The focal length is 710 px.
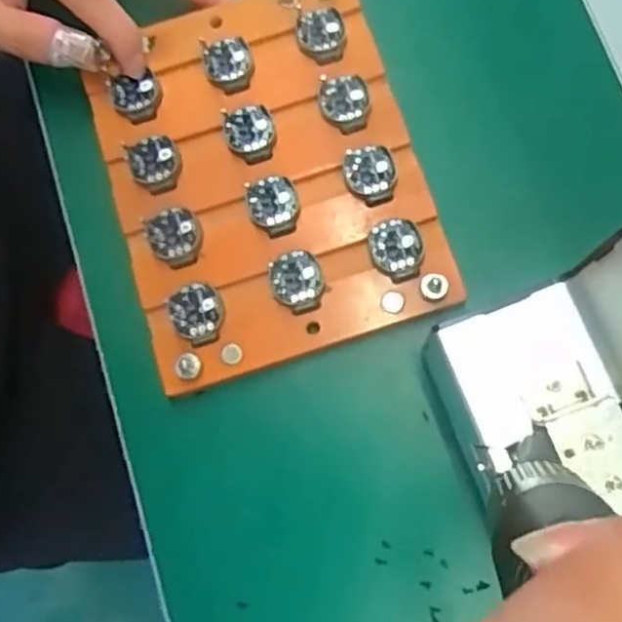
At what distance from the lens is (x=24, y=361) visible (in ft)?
1.620

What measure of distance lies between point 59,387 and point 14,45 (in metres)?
0.236

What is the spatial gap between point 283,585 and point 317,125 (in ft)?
0.728

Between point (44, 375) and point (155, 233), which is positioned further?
point (44, 375)

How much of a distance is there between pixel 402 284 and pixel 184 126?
0.446 ft

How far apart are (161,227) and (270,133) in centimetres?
7.2

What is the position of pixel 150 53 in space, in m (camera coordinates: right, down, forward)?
(-0.083, -0.133, 0.366)

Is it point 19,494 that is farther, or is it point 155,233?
point 19,494

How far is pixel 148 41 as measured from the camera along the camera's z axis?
1.213 ft

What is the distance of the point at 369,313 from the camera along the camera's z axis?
0.338m

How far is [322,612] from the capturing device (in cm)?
32.8

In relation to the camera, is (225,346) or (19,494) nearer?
(225,346)

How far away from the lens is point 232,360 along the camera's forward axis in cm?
34.0

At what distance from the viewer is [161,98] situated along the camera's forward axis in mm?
362

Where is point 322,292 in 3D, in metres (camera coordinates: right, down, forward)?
(0.005, -0.009, 0.340)

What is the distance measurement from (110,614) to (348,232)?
858 mm

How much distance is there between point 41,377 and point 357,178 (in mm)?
277

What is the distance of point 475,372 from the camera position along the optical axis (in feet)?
0.903

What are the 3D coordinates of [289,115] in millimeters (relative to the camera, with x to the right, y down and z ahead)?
(-11, -99, 358)

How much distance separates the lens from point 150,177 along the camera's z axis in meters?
0.355

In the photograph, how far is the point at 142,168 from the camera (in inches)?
14.05
